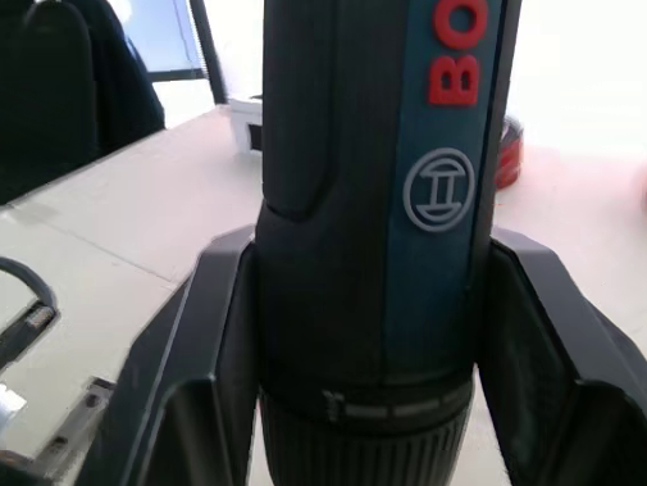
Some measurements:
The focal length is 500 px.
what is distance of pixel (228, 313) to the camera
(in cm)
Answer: 6.5 centimeters
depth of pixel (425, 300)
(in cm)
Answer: 7.2 centimeters
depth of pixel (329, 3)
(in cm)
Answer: 6.0 centimeters
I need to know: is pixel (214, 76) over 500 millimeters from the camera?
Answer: yep
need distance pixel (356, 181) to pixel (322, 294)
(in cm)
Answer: 1.7 centimeters
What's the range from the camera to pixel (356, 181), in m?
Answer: 0.066 meters
